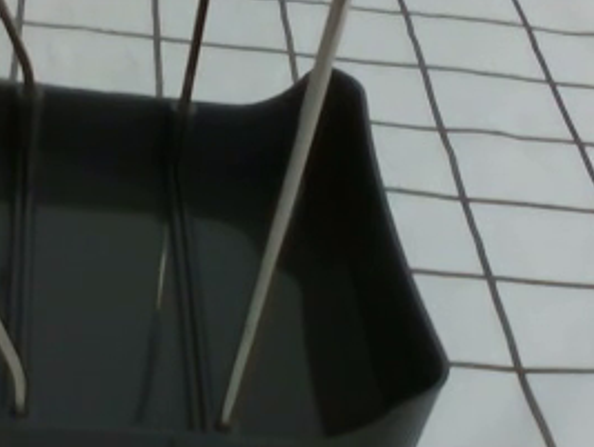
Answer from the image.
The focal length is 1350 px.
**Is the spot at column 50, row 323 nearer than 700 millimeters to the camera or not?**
yes

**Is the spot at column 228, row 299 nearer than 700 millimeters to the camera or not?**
yes

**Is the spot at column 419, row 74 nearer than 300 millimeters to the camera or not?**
no

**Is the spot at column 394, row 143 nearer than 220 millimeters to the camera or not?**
no

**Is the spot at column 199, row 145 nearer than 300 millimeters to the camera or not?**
no

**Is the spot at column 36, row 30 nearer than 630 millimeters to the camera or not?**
yes

